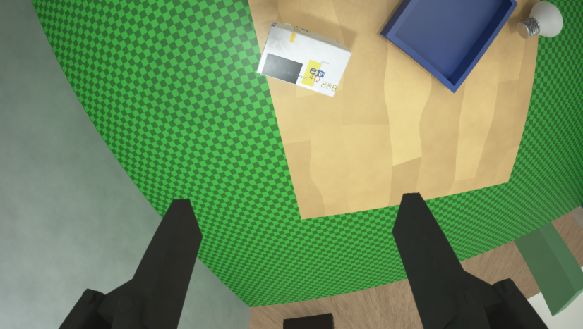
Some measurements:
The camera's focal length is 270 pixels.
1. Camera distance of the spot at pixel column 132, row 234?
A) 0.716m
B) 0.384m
B
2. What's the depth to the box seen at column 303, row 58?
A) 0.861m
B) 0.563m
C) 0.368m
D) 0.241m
D
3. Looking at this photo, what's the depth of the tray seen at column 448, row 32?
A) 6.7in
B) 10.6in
B
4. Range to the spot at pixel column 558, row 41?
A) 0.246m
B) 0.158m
A
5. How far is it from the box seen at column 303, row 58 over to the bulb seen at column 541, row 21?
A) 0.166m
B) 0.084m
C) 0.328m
C
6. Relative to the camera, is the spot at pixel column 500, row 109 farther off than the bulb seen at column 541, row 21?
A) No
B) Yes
B
